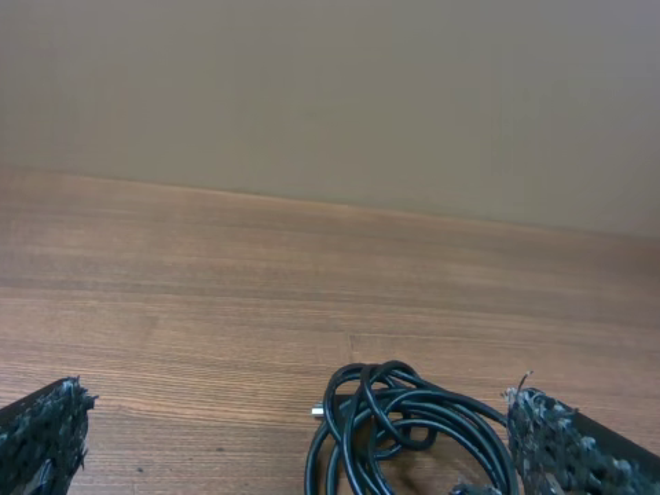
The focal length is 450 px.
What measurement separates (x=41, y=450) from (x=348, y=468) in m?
0.187

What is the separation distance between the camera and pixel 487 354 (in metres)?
0.398

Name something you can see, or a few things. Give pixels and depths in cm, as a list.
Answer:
- plain wall [304,95]: 56.6 cm

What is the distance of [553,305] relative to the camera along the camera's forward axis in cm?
48.5

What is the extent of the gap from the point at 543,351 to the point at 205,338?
0.302 m

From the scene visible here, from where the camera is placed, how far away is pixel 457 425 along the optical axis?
0.274m

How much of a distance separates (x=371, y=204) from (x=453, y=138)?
14.0cm

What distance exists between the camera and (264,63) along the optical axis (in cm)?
54.4

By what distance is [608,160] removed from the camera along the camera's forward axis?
0.637 meters

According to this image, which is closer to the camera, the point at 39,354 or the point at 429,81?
the point at 39,354

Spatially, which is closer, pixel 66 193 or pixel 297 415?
pixel 297 415

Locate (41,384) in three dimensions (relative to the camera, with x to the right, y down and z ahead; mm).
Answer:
(-196, 93, 290)

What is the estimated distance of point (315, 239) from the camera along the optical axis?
53.0cm

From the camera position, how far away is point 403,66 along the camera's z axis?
1.829 feet

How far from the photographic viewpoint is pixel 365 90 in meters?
0.568

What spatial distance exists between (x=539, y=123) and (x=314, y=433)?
511 millimetres

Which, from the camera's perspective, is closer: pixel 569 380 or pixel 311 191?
pixel 569 380

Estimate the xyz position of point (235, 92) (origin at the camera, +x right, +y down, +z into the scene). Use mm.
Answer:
(-119, -195, 557)
